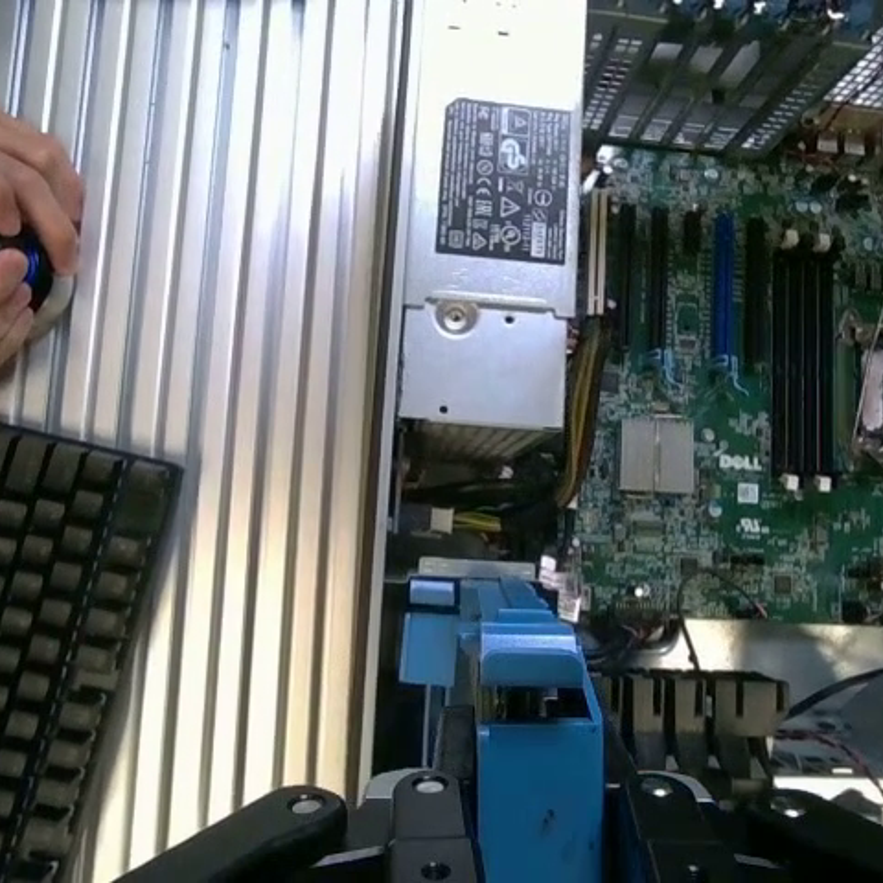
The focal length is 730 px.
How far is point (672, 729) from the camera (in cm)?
33.6
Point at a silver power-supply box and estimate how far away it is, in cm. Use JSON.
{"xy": [499, 183], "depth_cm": 27.9}
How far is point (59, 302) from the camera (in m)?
0.411
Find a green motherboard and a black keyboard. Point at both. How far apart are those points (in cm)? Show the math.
Green motherboard: pixel (801, 366), depth ≈ 43.8 cm
Black keyboard: pixel (10, 642), depth ≈ 36.9 cm
Gap across the image ≈ 46.3 cm
Depth gap = 43.8 − 36.9 = 6.9 cm
Straight-line distance = √(gap across the image² + depth gap²) = √(46.3² + 6.9²) = 46.8 cm
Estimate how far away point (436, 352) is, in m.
0.271
